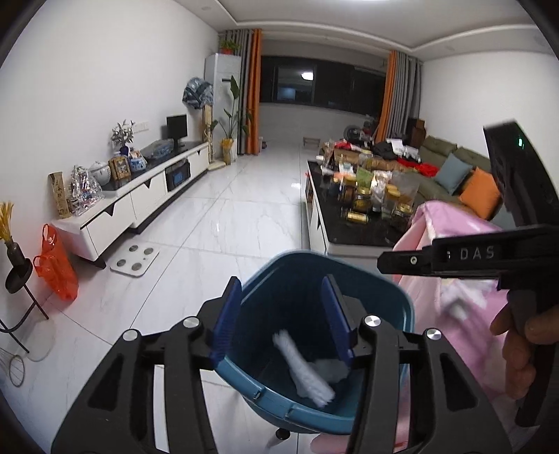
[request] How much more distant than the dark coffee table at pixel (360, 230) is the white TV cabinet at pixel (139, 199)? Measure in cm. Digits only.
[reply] 54
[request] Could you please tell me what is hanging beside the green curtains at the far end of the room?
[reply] The curtains at the far end are actually orange and grey rather than green, and a dark window is beside them.
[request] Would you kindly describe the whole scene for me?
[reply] This is a bright living room with white walls and a shiny pale tiled floor. A long low cabinet runs along the left wall, while a cluttered dark-topped table and a sofa with cushions are on the right. In the foreground, dark gripper fingers are over an open container, and a person's hand is visible at the right edge.
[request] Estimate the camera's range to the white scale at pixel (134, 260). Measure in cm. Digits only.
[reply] 112
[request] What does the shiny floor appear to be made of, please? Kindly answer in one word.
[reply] Tile
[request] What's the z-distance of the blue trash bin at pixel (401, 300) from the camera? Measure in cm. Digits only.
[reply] 18
